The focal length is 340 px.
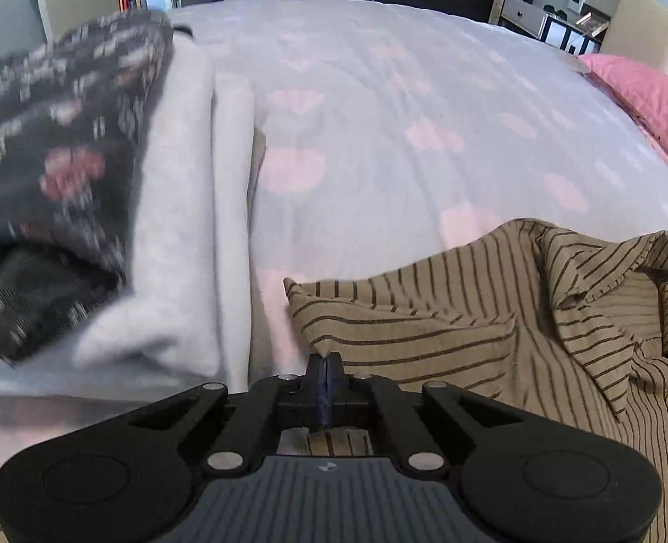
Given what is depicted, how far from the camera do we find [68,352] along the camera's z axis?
0.292 feet

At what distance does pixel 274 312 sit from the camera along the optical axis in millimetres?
209

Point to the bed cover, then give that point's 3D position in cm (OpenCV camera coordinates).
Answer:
[393,125], at (6.6, -16.0, 34.6)

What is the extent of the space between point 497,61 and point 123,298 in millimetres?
789

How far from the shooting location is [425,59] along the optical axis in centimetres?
49.7

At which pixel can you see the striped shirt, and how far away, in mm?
[439, 336], 180 mm

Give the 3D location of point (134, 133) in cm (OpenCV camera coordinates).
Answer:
(-8.2, -5.7, 11.5)

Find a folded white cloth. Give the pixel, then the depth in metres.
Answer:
(187, 249), 0.119 metres

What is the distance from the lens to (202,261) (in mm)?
123

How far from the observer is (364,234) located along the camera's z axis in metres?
0.252

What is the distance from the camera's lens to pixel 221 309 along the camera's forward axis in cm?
13.5

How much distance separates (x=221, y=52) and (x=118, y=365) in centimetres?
54.4

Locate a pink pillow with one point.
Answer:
(645, 93)

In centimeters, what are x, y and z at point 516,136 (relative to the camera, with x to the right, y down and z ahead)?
(23.8, -17.7, 37.6)

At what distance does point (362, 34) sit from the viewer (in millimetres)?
549

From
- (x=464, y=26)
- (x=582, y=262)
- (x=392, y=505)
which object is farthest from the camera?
(x=464, y=26)

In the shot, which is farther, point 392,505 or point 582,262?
point 582,262

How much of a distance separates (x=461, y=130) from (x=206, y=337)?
37.0 cm

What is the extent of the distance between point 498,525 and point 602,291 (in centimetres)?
28.2

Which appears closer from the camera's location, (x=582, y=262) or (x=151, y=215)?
(x=151, y=215)

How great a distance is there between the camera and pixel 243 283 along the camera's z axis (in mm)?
157
